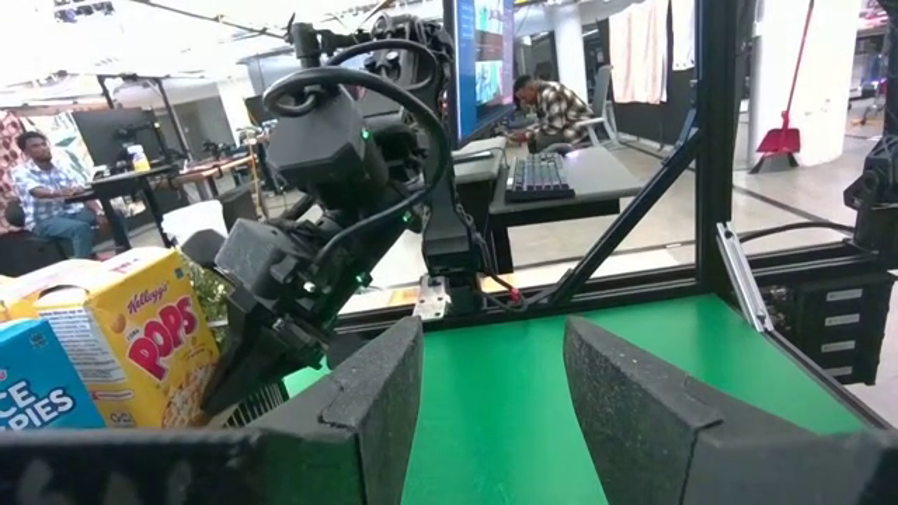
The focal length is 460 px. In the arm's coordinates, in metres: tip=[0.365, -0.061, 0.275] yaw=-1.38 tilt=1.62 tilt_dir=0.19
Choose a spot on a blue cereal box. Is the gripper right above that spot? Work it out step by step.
Blue cereal box: pixel (45, 397)
Spot straight below the gripper: below the picture
Error right in the picture ≈ -0.218 m
Error up in the picture ≈ 0.088 m
Picture right, in the arm's axes = (cos(yaw), sin(yaw)) = (cos(-1.38), sin(-1.38)) = (0.190, -0.982)
Picture up, in the arm's axes = (-sin(yaw), cos(yaw)) = (0.982, 0.190)
Move = error right × picture right + error up × picture up = -0.218 × (0.190, -0.982) + 0.088 × (0.982, 0.190) = (0.045, 0.231) m
New position = tip + move = (0.365, -0.061) + (0.045, 0.231) = (0.410, 0.170) m
Length of the move = √(0.045² + 0.231²) = 0.235 m
Lined up (within 0.02 m)? 0.235 ≥ 0.02, so no
